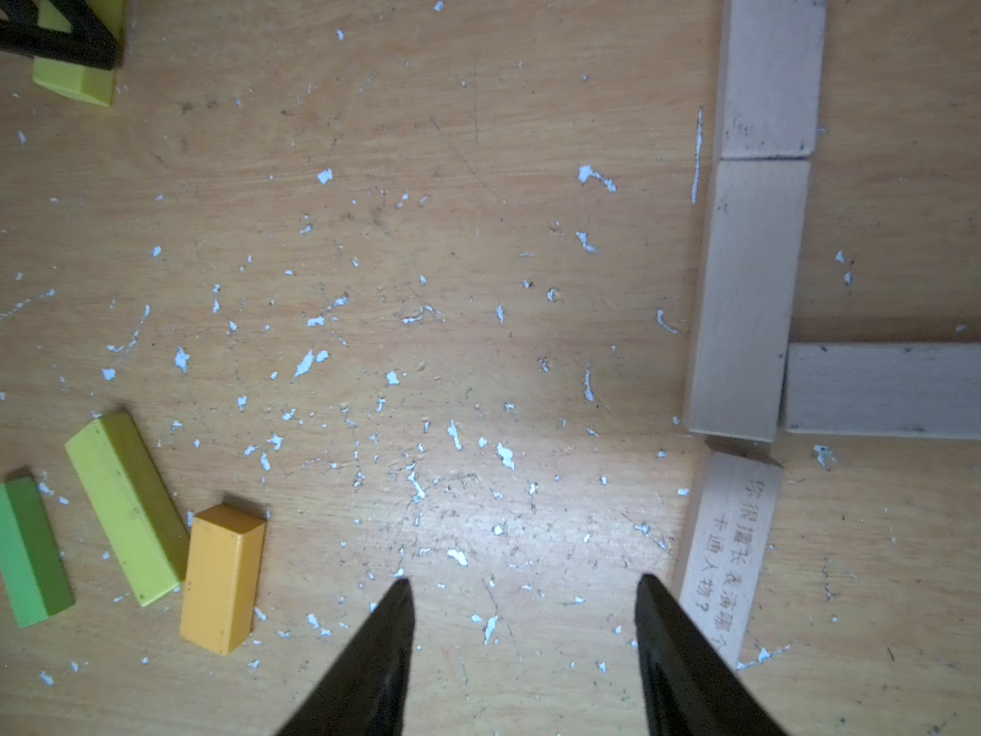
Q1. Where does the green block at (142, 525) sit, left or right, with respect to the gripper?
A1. left

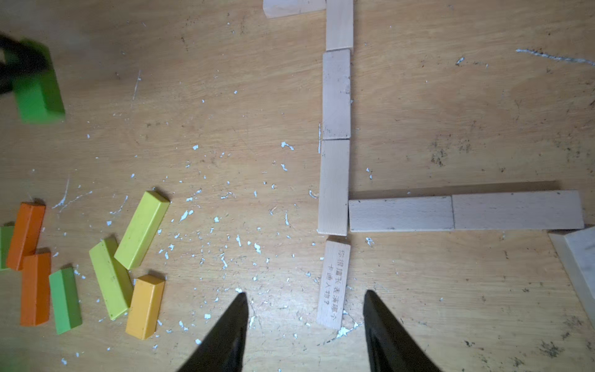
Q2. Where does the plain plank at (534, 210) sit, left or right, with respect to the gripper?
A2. right

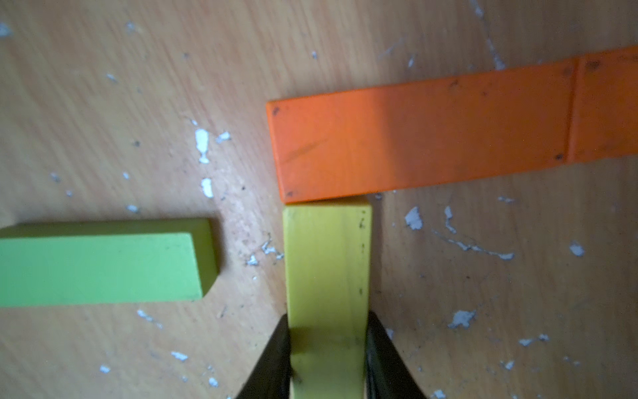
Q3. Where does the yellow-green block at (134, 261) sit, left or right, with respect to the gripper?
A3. left

